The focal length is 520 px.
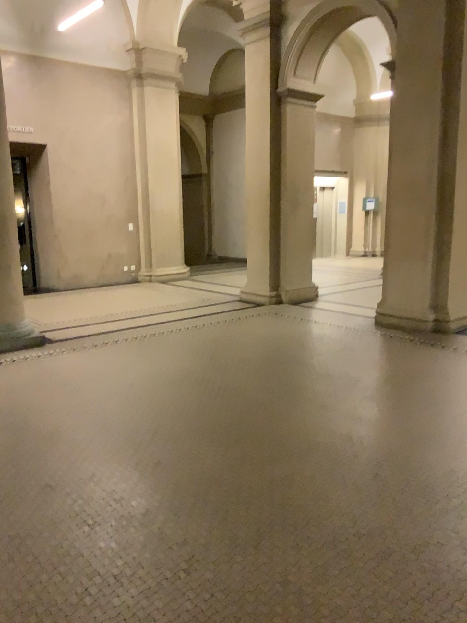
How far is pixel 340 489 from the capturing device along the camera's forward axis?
104 inches

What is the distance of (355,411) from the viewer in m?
3.65

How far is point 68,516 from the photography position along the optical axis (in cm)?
245

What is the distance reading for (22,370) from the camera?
463 cm

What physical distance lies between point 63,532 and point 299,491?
1145mm

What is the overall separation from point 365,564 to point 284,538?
1.17ft

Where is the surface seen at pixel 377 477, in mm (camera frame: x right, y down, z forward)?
(771, 919, 2764)

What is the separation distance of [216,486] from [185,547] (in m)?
0.49

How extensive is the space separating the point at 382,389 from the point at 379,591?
87.7 inches

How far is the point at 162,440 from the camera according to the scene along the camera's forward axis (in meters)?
3.25

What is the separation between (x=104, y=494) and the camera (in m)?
2.63

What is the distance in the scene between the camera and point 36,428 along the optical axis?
11.3 ft

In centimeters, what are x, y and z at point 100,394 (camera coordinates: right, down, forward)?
(-104, 70, 405)

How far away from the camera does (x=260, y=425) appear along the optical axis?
3453mm

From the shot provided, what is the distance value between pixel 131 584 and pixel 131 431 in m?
1.43

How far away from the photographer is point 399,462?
9.57ft

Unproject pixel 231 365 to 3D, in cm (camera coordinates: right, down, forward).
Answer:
(-1, 55, 476)
